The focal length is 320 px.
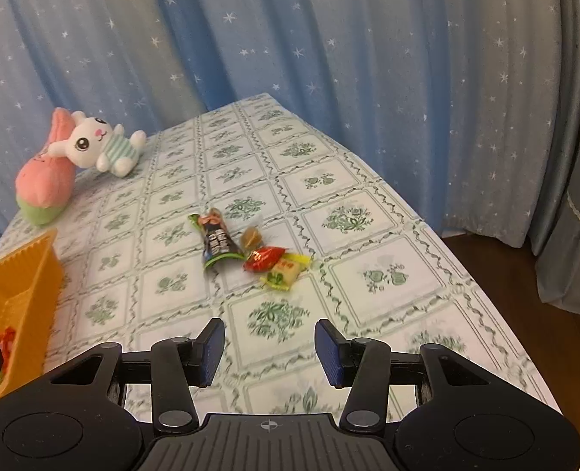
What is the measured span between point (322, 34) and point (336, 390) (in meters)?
0.800

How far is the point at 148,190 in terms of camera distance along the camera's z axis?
1.655 ft

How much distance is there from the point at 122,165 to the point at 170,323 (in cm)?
40.7

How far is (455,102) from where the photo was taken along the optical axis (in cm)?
85.9

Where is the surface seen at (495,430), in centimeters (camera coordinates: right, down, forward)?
(4.2, 3.8, 4.6)

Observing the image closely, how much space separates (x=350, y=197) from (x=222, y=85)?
1.982 feet

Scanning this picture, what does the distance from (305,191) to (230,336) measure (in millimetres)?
208

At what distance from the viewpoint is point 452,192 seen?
1.104 meters

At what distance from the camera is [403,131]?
2.798 ft

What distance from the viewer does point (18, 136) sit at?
2.480 feet

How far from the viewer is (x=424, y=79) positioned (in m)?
0.718

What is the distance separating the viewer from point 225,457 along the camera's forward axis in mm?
45

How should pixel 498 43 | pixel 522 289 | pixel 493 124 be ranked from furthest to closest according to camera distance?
1. pixel 522 289
2. pixel 493 124
3. pixel 498 43

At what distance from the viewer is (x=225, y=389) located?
0.233 m

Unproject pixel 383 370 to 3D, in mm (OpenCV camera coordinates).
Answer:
(25, 35, 76)

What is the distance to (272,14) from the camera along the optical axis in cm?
66.3

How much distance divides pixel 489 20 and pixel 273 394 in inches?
42.12

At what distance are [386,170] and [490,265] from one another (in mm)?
622

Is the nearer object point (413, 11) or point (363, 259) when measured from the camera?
point (363, 259)

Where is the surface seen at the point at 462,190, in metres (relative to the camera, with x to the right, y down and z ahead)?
(0.666, -0.176, 1.105)

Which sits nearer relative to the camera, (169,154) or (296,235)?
(296,235)

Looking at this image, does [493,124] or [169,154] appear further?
[493,124]

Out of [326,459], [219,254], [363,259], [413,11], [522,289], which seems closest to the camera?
[326,459]
